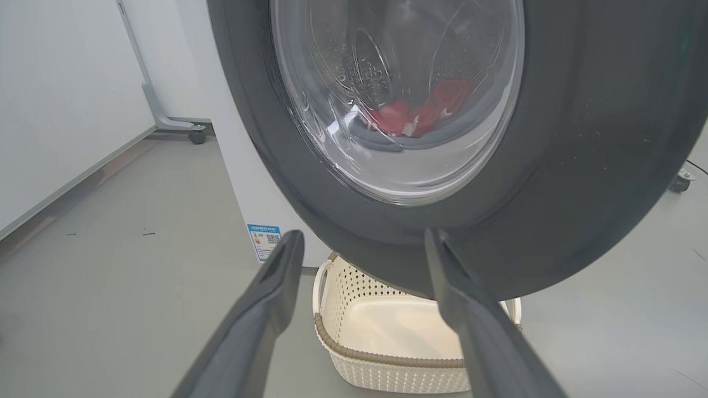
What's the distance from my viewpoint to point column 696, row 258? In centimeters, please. 64.1 cm
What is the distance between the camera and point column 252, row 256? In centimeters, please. 66.1 cm
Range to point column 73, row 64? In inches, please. 31.4 in
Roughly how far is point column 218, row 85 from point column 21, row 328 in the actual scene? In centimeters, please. 55.0 cm
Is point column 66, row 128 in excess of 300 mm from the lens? yes
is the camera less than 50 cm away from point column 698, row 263 no
